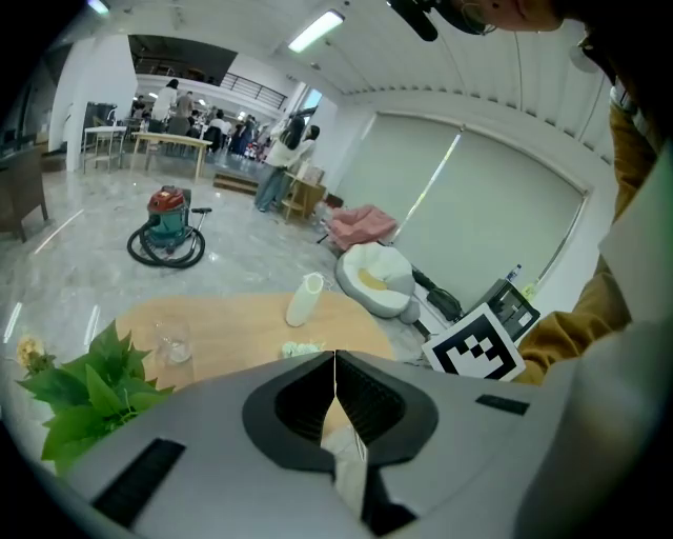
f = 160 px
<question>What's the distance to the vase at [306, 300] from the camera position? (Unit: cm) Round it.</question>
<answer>47 centimeters</answer>
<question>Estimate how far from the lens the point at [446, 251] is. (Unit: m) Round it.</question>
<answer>1.78 meters</answer>
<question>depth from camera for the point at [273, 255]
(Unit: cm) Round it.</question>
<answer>162 centimeters</answer>
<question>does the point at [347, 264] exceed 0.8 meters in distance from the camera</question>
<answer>yes</answer>
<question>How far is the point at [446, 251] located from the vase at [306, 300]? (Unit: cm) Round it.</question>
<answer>202 centimeters</answer>
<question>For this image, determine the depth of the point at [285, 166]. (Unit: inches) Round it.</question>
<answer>81 inches</answer>
